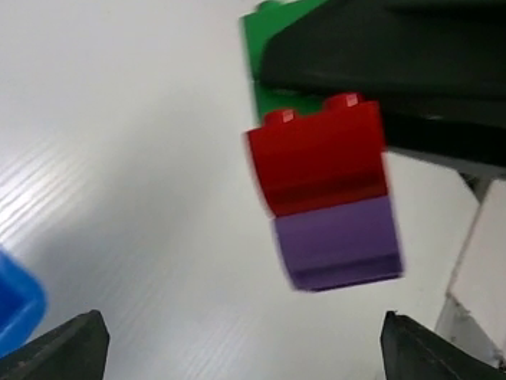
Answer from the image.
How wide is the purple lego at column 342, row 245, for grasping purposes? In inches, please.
1.2 inches.

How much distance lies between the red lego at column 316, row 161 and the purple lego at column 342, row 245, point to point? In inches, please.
1.0 inches.

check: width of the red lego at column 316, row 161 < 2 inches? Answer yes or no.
Yes.

